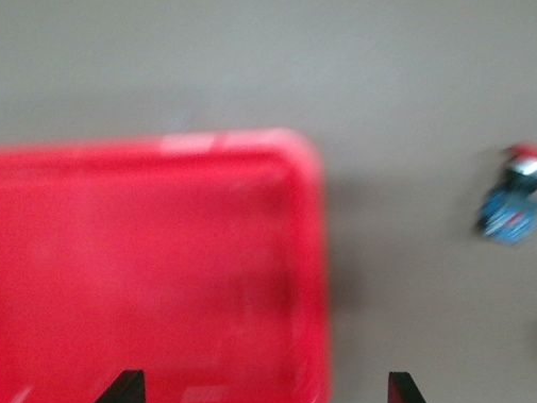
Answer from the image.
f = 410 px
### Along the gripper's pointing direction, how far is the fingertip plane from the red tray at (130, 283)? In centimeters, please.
21.3 centimeters

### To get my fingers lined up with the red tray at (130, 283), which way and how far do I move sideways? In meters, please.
0.140 meters left

